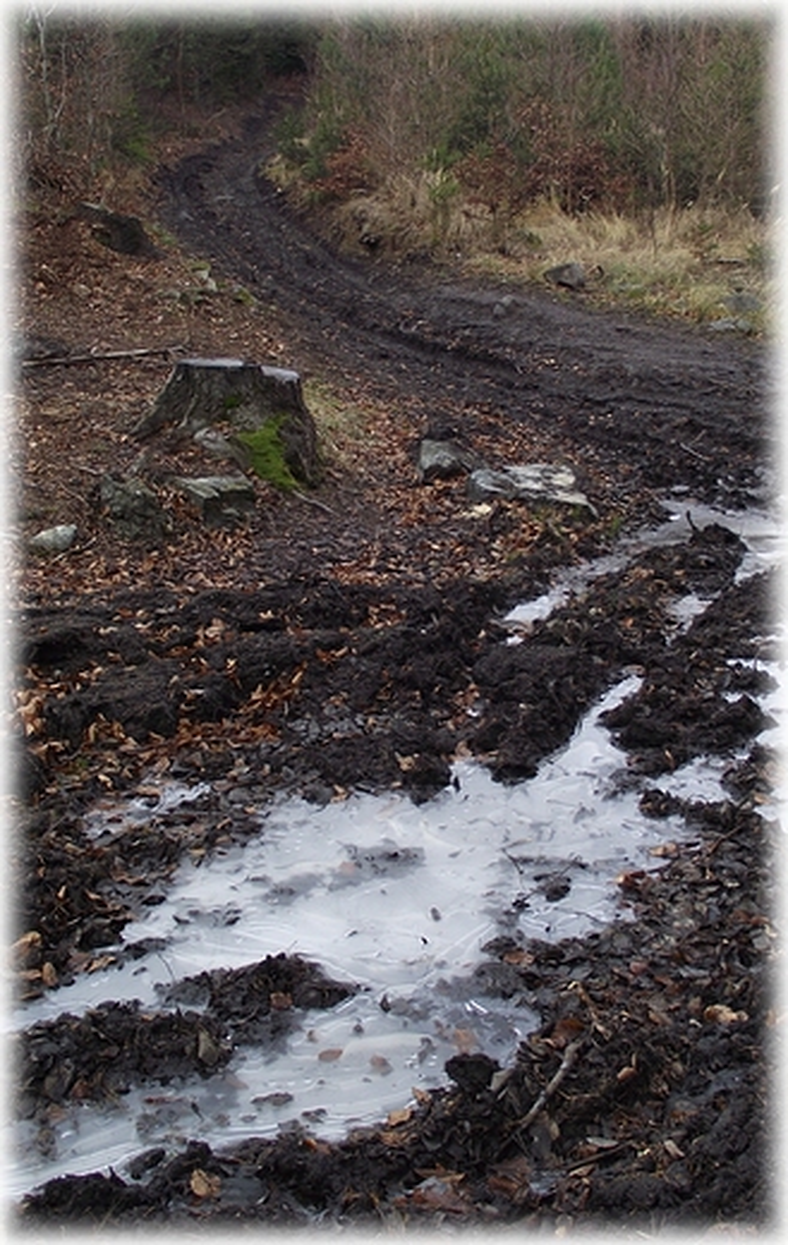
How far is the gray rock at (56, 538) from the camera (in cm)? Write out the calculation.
Opposite edges: (28, 547), (77, 531)
True size ≈ 29.9 cm
Size in pixels = √((77 - 28)² + (547 - 531)²) = 52 px
Focal length ≈ 1190 px
Distance = focal length × true size / size in pixels = 1190 × 29.9 / 52 = 684.2 cm
